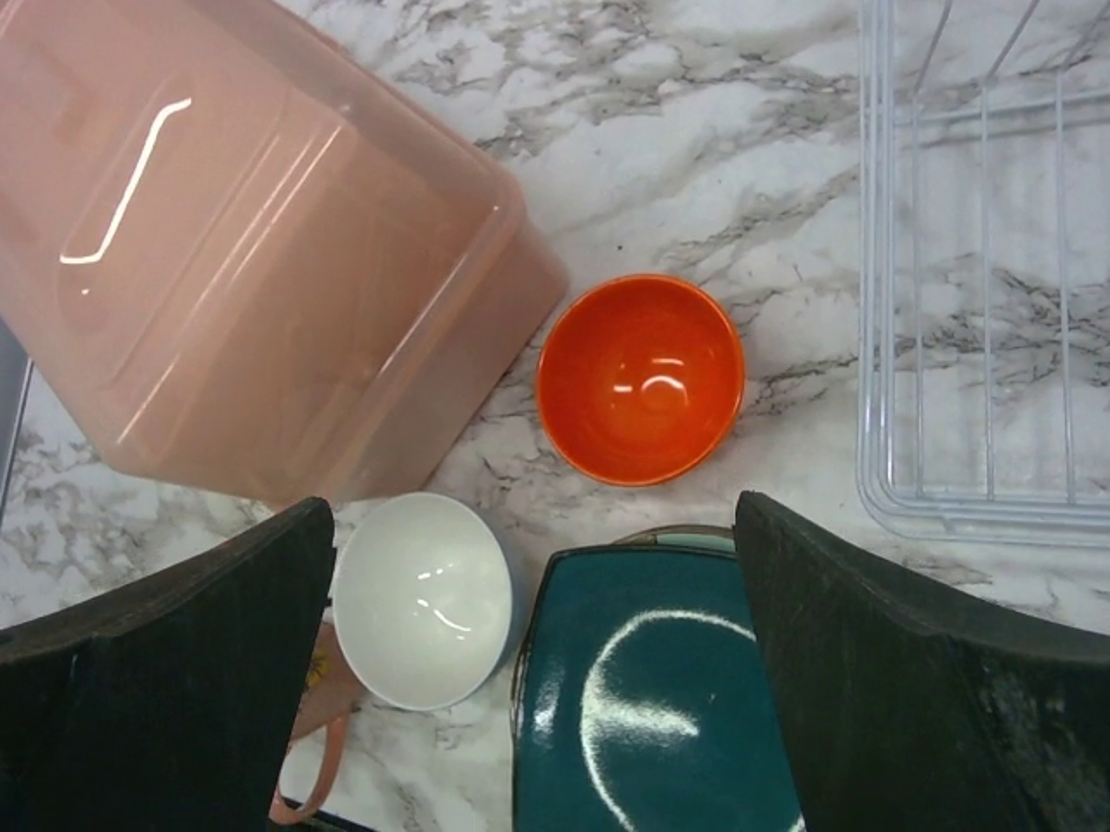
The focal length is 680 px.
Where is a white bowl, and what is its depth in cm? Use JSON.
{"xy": [422, 598], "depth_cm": 43.2}
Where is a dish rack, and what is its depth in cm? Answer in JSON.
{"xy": [984, 96], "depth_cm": 35.4}
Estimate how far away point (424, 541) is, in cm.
43.1
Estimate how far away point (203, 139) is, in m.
0.277
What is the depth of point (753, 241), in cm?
39.5
